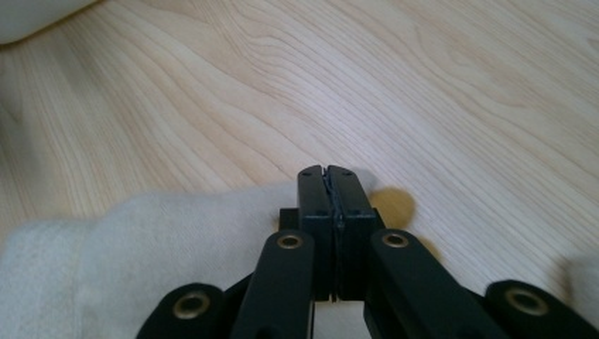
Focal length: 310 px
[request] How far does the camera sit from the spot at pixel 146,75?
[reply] 0.20 m from the camera.
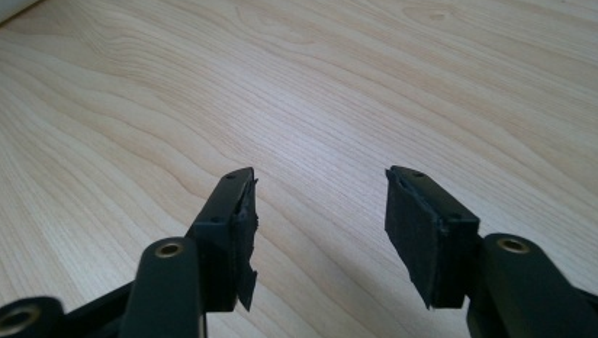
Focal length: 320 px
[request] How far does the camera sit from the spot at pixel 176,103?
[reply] 0.20 m from the camera.
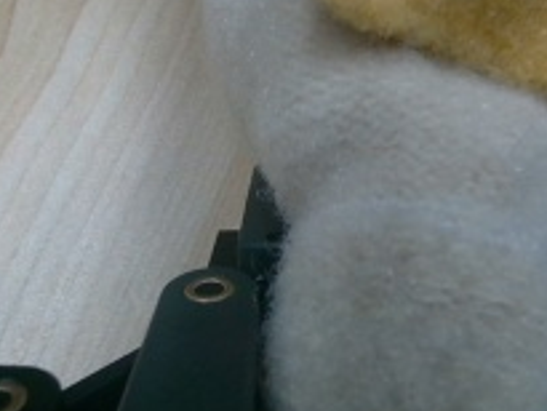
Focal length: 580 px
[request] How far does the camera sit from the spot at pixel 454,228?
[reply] 0.07 m from the camera.
